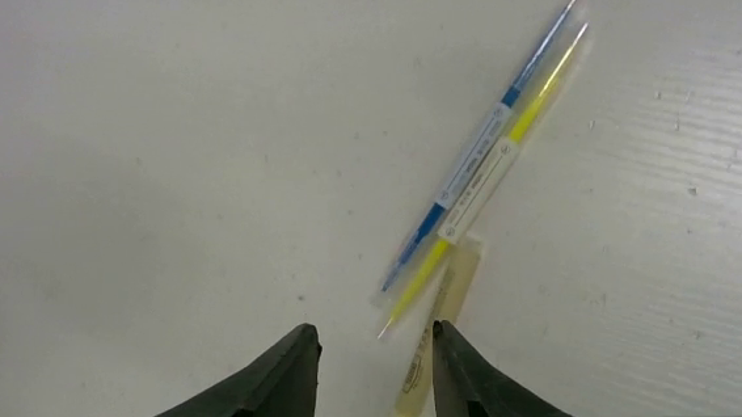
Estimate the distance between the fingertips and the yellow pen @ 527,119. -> 11.4 centimeters
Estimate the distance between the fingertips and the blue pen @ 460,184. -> 9.1 centimeters
